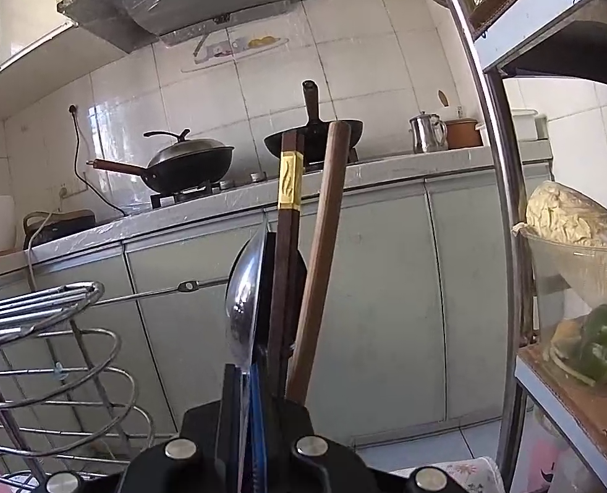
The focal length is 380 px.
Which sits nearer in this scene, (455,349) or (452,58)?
(455,349)

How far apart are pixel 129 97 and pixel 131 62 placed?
168 millimetres

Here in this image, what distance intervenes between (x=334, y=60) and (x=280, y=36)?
23.7 centimetres

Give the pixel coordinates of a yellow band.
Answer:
(290, 181)

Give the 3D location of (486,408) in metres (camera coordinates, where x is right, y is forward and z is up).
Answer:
(0.548, 0.947, -0.447)

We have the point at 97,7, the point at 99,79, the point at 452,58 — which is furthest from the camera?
the point at 99,79

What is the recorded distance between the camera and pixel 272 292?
0.410 feet

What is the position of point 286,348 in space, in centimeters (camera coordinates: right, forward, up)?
(-0.5, 12.3, -3.4)

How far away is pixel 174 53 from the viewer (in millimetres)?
1393

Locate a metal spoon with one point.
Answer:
[245, 304]

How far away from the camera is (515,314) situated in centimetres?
43.9

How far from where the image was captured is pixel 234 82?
1403 mm

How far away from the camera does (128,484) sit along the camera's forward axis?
0.058 metres

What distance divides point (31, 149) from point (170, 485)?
77.84 inches

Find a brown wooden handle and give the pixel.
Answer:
(323, 254)

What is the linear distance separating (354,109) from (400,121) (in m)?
0.181

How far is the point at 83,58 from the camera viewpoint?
126.5 centimetres

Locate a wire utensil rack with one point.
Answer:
[20, 353]

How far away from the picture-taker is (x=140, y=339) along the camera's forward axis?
0.964 metres

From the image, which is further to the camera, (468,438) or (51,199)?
(51,199)

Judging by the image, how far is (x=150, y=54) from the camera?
1396 millimetres
